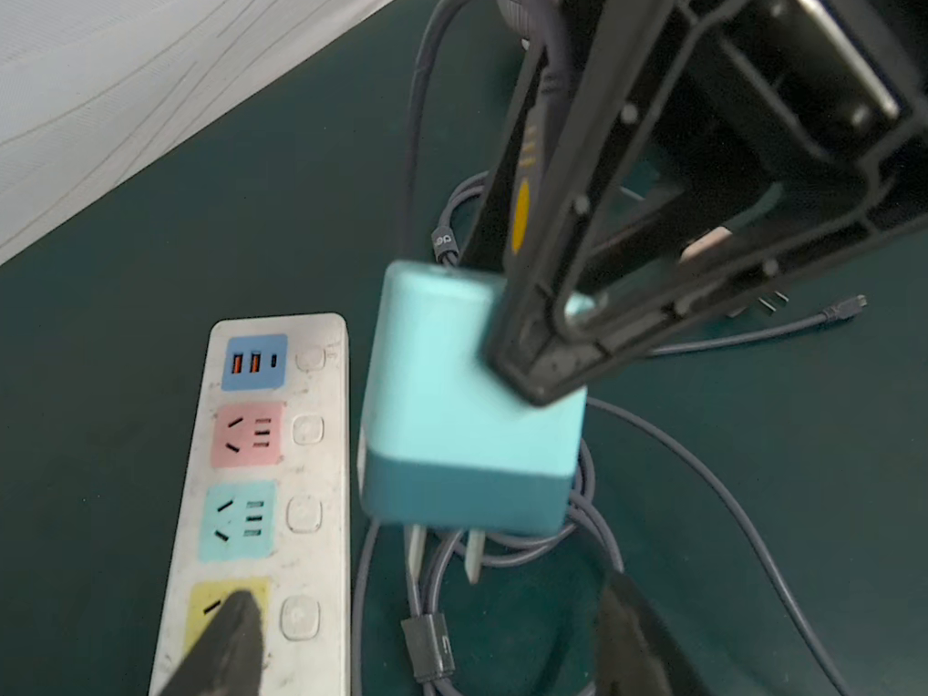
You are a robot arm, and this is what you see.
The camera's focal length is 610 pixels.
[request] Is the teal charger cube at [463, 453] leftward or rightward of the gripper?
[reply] right
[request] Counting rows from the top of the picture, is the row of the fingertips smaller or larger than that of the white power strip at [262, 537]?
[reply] larger
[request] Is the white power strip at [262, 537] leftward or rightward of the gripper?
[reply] left
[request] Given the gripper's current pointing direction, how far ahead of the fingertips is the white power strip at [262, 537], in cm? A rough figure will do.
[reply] ~14 cm
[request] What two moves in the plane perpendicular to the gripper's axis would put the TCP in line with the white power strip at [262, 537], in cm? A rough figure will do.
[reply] left 6 cm, down 14 cm
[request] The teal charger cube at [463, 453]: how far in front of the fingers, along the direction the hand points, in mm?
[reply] ~17 mm
